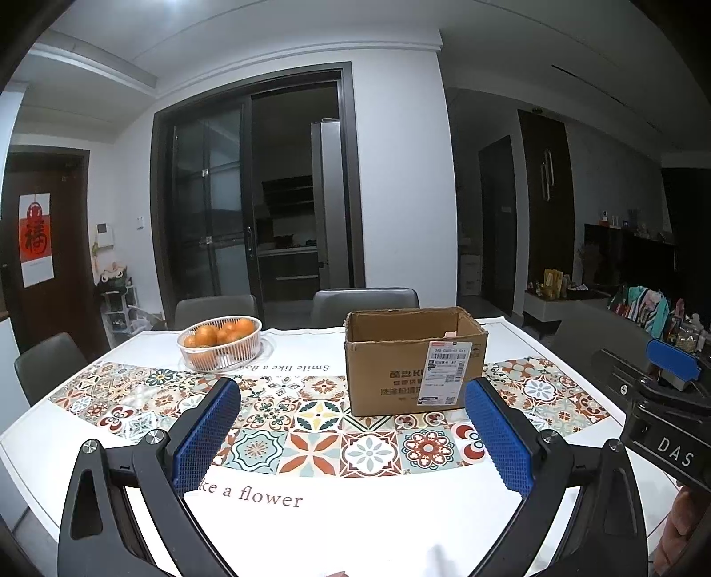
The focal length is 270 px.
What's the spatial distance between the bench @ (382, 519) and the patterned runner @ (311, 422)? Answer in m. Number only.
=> 0.23
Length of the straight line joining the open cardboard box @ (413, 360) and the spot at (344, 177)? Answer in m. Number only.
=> 1.49
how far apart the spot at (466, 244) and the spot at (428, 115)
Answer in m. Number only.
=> 2.53
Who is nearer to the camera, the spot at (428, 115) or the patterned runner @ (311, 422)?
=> patterned runner @ (311, 422)
